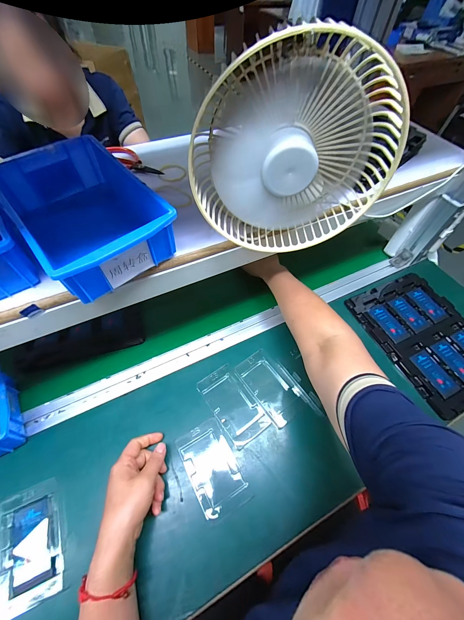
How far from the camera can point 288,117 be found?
0.245 m

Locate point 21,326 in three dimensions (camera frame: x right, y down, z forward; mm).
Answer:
(-241, 19, 295)

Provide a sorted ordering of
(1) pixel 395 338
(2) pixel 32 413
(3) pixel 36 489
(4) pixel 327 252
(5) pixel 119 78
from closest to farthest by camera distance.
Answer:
(3) pixel 36 489 < (2) pixel 32 413 < (1) pixel 395 338 < (4) pixel 327 252 < (5) pixel 119 78

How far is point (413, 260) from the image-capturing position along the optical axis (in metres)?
0.630

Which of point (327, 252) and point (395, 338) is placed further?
point (327, 252)

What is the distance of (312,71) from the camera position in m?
0.220

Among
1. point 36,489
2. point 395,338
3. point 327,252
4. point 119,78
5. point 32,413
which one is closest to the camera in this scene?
point 36,489

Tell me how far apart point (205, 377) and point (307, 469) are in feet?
0.720

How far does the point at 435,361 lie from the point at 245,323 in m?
0.379

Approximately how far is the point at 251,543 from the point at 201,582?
0.246ft

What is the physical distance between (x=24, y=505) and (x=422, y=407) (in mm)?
647

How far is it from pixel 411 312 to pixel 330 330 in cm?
30.9

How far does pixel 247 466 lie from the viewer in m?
0.399

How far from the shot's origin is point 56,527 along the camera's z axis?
0.346 metres

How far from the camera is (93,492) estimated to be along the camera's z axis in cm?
36.9

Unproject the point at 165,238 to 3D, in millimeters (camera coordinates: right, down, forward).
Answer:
(-73, -79, 286)

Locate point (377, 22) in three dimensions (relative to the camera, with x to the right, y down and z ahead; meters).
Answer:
(0.295, -0.583, 0.522)

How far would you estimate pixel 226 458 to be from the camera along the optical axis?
40.1 cm

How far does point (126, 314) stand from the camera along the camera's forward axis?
0.520 metres

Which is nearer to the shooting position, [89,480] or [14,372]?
[89,480]

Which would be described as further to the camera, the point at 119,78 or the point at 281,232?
the point at 119,78

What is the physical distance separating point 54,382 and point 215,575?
389mm

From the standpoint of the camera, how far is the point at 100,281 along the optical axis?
0.263m
